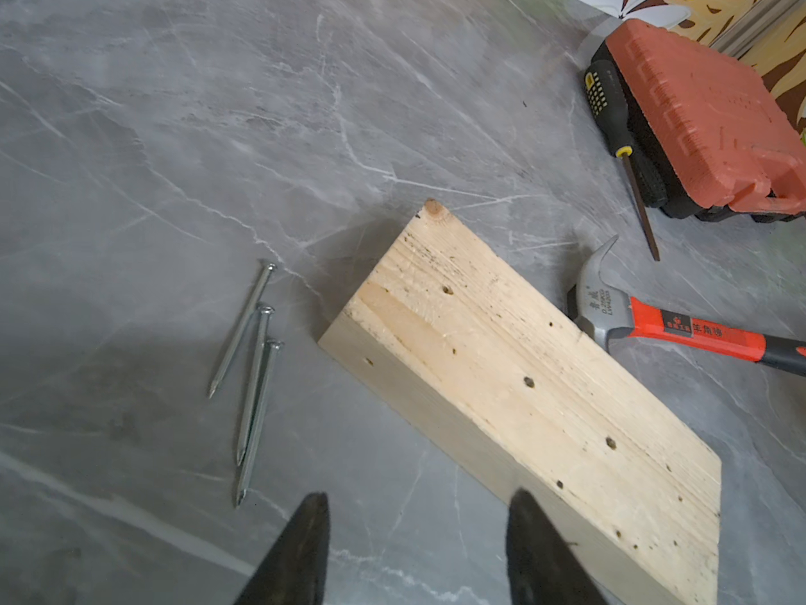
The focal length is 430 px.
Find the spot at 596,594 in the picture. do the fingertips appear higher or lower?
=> higher
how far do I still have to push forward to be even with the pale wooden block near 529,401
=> 8.1 cm
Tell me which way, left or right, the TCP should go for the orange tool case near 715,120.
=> right
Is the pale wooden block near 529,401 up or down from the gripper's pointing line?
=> down
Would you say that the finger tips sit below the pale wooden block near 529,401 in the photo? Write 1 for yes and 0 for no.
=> 1
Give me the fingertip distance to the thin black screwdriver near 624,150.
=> 38.1 cm
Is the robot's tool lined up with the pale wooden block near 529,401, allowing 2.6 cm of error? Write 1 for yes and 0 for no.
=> 0
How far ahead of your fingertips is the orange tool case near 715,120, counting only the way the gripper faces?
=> 35.3 cm
